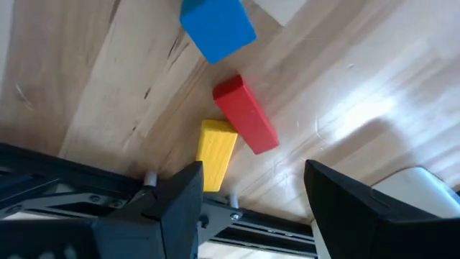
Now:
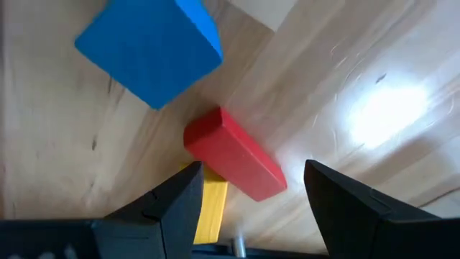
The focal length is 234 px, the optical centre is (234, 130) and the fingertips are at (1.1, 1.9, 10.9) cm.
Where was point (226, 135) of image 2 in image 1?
[244, 94]
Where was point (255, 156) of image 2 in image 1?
[260, 115]
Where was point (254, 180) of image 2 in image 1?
[257, 135]
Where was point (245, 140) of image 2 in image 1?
[255, 101]
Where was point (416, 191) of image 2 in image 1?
[372, 167]
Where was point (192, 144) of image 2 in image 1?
[219, 98]
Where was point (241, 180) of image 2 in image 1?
[247, 134]
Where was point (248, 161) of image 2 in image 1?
[255, 118]
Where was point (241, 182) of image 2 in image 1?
[247, 135]
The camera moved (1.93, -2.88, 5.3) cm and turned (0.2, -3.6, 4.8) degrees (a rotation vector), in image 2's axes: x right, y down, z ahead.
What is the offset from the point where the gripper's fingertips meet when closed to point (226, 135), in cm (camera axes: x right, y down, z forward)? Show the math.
Match in image 1: (244, 94)
Lens distortion: small
Corrected for the turn = (244, 94) rotated by (-0.2, 3.6, -4.8) degrees = (256, 93)
Shift in y = 93 - 135 = -42 px
Pixels from centre = 93 - 130 = -37 px
Depth = (focal length * move down - pixels from centre * move ahead) / shift = (234 * (-2.88) - (-37) * 5.3) / (-42) = (-673.92 - (-196.1)) / (-42) = -477.82 / (-42) = 11.4 cm
Right of the camera = (x - centre x) * depth / focal length = (226 - 234) * 11.4 / 234 = -0.4 cm
Down from the camera = (y - centre y) * depth / focal length = (135 - 130) * 11.4 / 234 = 0.2 cm
Offset = (right, down, depth) - fingertips = (-0.4, 0.2, 11.4) - (1.1, 1.9, 10.9) = (-1.5, -1.7, 0.5) cm
Between the fingers? maybe
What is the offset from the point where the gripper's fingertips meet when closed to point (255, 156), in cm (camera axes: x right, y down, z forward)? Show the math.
Match in image 1: (260, 115)
Lens distortion: small
Corrected for the turn = (260, 115) rotated by (-0.2, 3.6, -4.8) degrees = (274, 113)
Shift in y = 113 - 156 = -43 px
Pixels from centre = 113 - 130 = -17 px
Depth = (focal length * move down - pixels from centre * move ahead) / shift = (234 * (-2.88) - (-17) * 5.3) / (-43) = (-673.92 - (-90.1)) / (-43) = -583.82 / (-43) = 13.6 cm
Right of the camera = (x - centre x) * depth / focal length = (255 - 234) * 13.6 / 234 = 1.2 cm
Down from the camera = (y - centre y) * depth / focal length = (156 - 130) * 13.6 / 234 = 1.5 cm
Offset = (right, down, depth) - fingertips = (1.2, 1.5, 13.6) - (1.1, 1.9, 10.9) = (0.1, -0.4, 2.7) cm
Between the fingers? no
